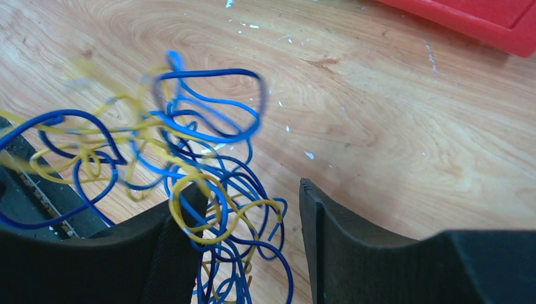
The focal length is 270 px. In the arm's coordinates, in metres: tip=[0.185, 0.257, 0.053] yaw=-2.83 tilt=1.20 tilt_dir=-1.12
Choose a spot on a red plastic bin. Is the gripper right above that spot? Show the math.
Red plastic bin: pixel (497, 21)
Going straight down, the gripper lands at: (276, 196)
Gap right in the image ≈ 0.130 m
Gap up in the image ≈ 0.080 m
Image right, in the arm's axes = (cos(yaw), sin(yaw)) = (cos(-2.83), sin(-2.83)) = (-0.952, -0.307)
Image up, in the arm's axes = (-sin(yaw), cos(yaw)) = (0.307, -0.952)
Move = gap right × image right + gap up × image up = 0.130 × (-0.952, -0.307) + 0.080 × (0.307, -0.952) = (-0.099, -0.116) m
New position = tip + move = (0.185, 0.257) + (-0.099, -0.116) = (0.086, 0.141) m
Length of the move = √((-0.099)² + (-0.116)²) = 0.153 m
Lined up (within 0.02 m)? 0.153 ≥ 0.02, so no
